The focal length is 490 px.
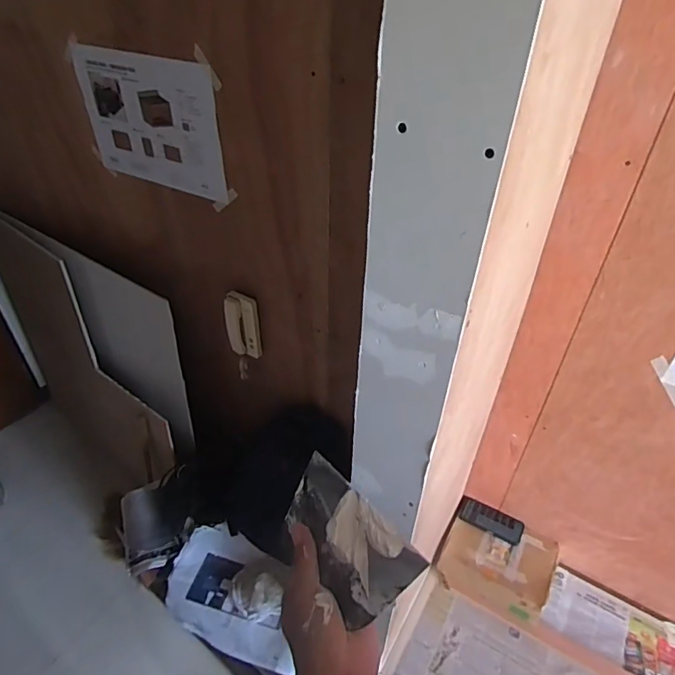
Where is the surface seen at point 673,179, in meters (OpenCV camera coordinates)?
(0.509, -0.239, 0.738)

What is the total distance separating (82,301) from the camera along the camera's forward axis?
70.09 inches

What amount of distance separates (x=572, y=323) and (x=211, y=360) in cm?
113.8

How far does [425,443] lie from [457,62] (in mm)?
404

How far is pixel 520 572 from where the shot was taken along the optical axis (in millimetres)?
1205

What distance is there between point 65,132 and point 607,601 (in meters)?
2.042

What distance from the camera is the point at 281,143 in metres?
1.076

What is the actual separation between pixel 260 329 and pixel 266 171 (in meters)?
0.490

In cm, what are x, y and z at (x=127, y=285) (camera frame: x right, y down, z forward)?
(-72.6, -18.0, 169.9)

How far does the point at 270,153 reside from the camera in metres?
1.112

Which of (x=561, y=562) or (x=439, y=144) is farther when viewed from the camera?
(x=561, y=562)

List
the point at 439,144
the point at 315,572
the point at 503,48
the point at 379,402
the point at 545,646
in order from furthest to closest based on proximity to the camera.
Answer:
1. the point at 545,646
2. the point at 379,402
3. the point at 315,572
4. the point at 439,144
5. the point at 503,48

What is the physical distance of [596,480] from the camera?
3.650 feet

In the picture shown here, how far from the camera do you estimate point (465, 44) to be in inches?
13.63

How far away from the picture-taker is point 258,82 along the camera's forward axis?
3.385 feet

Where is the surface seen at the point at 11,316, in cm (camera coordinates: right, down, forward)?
(-161.7, -10.3, 244.1)

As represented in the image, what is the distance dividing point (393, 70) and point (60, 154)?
155.7cm

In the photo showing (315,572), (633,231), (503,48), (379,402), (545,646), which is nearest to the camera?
(503,48)

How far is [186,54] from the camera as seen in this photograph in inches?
42.65

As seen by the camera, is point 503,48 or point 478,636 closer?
point 503,48

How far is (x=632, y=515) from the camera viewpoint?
3.603 ft

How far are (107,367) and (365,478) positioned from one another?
4.924 ft

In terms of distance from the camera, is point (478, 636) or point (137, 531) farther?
point (137, 531)
